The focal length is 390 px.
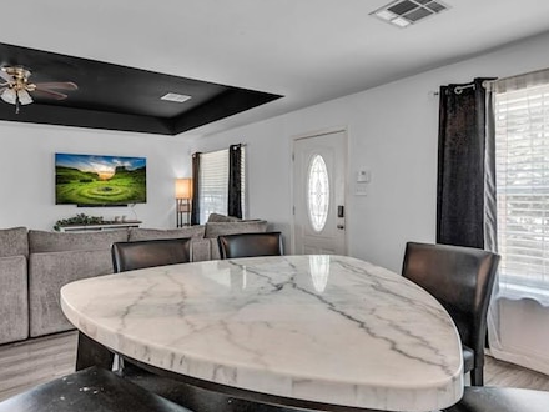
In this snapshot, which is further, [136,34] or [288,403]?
[136,34]

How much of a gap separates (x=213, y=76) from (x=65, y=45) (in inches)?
50.0

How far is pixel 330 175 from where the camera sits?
4472mm

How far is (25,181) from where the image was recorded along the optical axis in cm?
585

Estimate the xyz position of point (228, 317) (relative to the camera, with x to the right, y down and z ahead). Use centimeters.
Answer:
(-12, 29, 99)

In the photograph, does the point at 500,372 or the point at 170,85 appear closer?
the point at 500,372

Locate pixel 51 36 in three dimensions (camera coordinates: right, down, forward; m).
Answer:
(-1.53, -1.16, 2.56)

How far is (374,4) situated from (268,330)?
206 cm

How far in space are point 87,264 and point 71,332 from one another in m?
0.60

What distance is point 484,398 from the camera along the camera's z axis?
1.19 meters

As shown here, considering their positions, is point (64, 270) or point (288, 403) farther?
point (64, 270)

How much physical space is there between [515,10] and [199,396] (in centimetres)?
287

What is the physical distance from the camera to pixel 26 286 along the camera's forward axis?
3.11m

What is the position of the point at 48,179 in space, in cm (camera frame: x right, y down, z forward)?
(-366, -43, 605)

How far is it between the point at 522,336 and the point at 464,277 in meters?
1.70

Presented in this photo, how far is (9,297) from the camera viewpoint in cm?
303

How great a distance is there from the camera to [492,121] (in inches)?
118

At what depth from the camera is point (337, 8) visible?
227cm

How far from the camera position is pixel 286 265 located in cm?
177

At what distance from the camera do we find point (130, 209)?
6.85m

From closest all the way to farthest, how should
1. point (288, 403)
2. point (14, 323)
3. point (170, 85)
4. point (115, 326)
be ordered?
point (288, 403)
point (115, 326)
point (14, 323)
point (170, 85)

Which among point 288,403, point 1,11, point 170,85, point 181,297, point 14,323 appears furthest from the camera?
point 170,85

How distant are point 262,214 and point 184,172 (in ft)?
8.49
